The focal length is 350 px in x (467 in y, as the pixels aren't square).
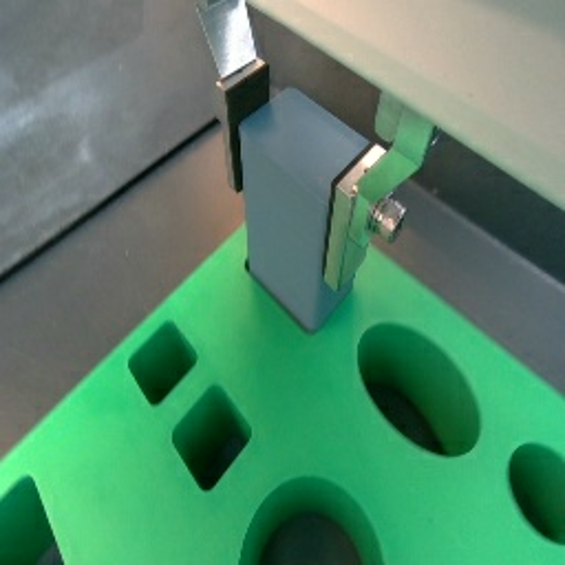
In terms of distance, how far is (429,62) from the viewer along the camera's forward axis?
0.069 m

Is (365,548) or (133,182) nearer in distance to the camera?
(365,548)

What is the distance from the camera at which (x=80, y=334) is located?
0.237 m

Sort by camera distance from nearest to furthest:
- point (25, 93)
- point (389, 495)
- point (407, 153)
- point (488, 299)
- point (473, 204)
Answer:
point (407, 153) → point (389, 495) → point (488, 299) → point (473, 204) → point (25, 93)

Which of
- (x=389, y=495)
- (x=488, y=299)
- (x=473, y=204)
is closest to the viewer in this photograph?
(x=389, y=495)

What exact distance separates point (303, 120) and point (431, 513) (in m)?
0.122

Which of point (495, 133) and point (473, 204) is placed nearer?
point (495, 133)

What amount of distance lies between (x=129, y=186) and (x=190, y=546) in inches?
9.48

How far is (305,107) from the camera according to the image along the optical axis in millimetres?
138

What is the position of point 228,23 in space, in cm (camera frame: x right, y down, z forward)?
(-1.7, -6.9, 12.2)

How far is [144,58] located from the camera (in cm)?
30.8

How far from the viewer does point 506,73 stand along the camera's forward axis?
0.061 m

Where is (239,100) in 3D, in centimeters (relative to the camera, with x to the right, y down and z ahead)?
(-1.4, -5.2, 13.0)

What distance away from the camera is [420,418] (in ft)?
0.630

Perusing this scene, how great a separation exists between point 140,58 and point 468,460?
0.331 metres

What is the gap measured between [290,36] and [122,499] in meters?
0.316

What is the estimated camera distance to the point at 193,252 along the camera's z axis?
26.2 cm

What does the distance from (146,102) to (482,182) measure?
0.909ft

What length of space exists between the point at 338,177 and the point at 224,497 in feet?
0.332

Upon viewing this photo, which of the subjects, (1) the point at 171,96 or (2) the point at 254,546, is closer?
(2) the point at 254,546

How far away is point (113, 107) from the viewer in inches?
11.63

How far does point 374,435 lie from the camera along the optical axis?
141mm

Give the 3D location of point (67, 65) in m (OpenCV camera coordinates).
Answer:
(-0.173, -0.135, 0.283)
